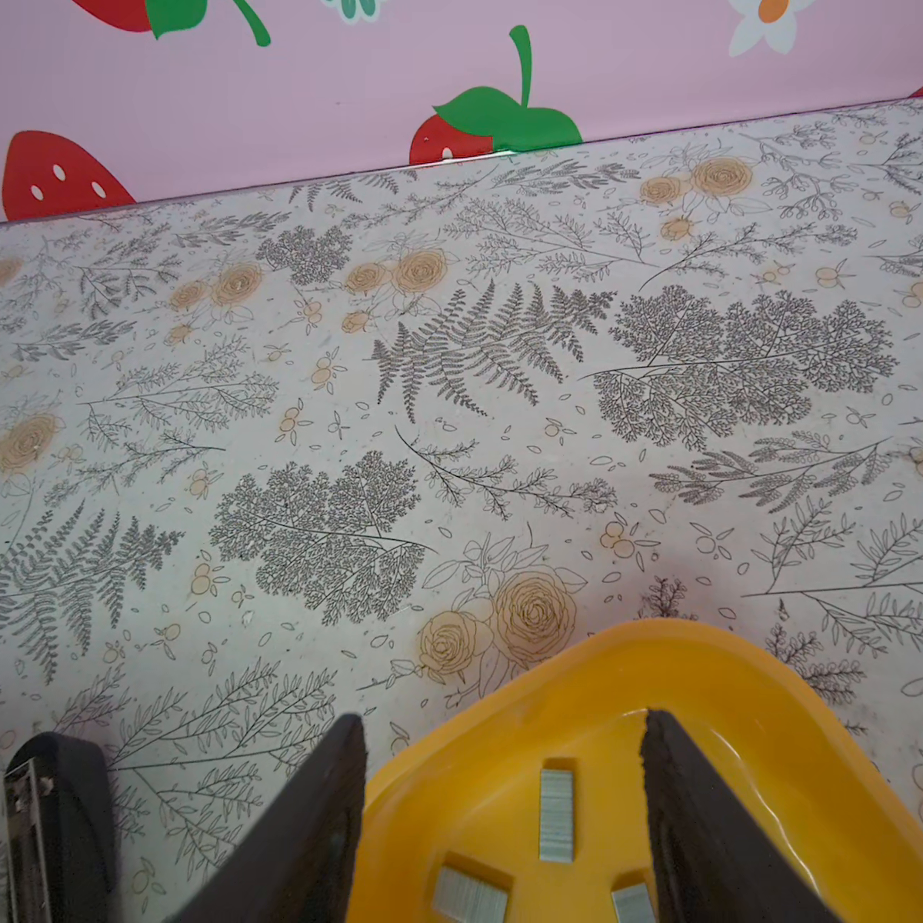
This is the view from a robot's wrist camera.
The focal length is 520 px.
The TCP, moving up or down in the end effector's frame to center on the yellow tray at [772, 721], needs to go 6 centimeters down.
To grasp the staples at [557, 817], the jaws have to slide right.
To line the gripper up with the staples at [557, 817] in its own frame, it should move 2 centimeters right and 11 centimeters down.
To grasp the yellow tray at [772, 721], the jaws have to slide right.
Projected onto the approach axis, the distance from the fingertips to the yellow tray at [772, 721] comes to 5 centimeters.
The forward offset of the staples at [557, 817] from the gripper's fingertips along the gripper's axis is 5 centimeters.
